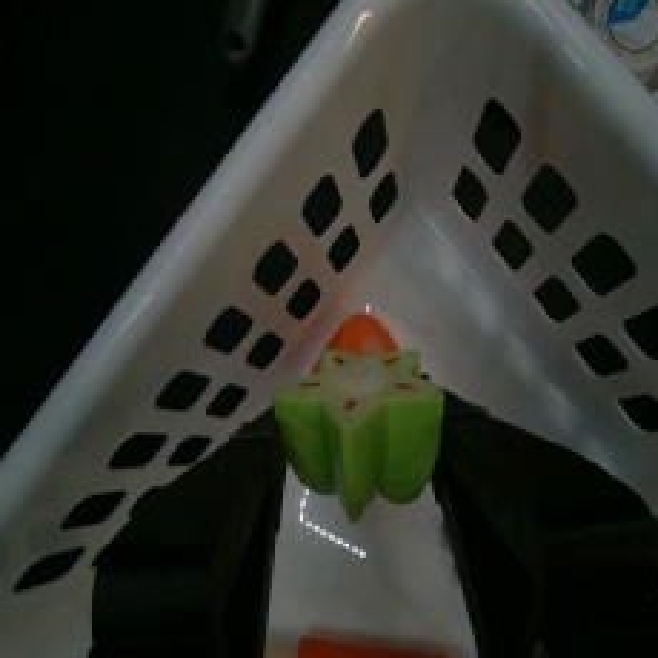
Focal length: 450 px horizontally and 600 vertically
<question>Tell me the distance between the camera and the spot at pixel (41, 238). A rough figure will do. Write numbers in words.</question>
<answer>twenty-nine centimetres</answer>
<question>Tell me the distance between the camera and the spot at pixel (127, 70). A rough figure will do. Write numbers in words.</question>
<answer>twenty-eight centimetres</answer>
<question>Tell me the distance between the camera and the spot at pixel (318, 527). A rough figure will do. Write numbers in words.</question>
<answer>twenty-four centimetres</answer>
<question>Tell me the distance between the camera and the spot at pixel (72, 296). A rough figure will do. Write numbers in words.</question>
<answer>twenty-eight centimetres</answer>
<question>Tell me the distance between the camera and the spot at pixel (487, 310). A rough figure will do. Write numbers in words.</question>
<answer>twenty-three centimetres</answer>
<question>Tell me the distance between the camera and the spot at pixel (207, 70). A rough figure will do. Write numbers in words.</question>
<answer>twenty-seven centimetres</answer>
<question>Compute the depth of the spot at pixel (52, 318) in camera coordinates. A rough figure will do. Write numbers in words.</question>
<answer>twenty-eight centimetres</answer>
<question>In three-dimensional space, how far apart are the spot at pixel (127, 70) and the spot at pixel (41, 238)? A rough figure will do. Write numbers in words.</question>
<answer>ten centimetres</answer>
